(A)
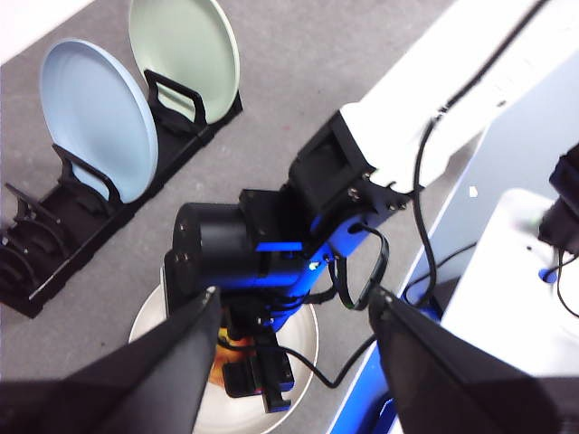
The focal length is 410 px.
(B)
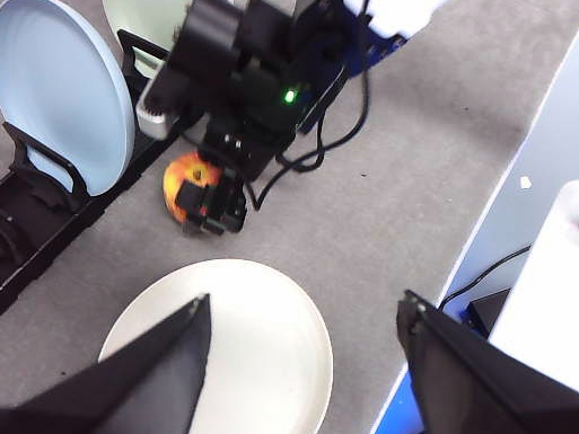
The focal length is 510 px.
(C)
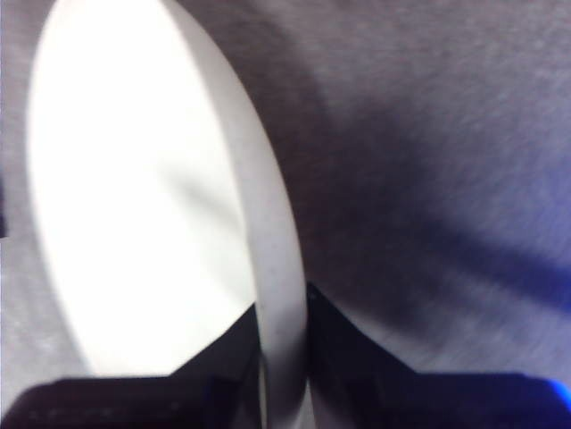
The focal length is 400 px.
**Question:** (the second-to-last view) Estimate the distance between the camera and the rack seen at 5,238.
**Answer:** 0.519 m.

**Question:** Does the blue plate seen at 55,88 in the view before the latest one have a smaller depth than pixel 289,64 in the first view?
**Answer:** Yes.

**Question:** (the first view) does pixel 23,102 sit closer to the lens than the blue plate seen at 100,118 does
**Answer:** No.

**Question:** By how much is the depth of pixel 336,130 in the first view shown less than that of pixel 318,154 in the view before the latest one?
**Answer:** 0.327 m.

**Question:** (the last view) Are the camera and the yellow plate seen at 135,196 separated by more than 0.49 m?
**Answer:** No.

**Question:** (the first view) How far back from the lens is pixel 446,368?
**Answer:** 0.083 m.

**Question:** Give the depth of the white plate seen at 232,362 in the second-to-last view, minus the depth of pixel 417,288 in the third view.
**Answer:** 0.330 m.

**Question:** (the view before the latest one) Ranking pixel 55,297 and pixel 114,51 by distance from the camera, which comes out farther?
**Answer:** Pixel 114,51.

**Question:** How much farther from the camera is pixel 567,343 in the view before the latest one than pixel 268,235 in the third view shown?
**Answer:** 0.353 m.

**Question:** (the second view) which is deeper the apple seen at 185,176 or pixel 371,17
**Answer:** The apple seen at 185,176.

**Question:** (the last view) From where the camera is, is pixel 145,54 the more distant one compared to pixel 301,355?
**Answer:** Yes.

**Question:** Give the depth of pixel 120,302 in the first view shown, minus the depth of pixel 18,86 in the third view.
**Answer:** 0.236 m.

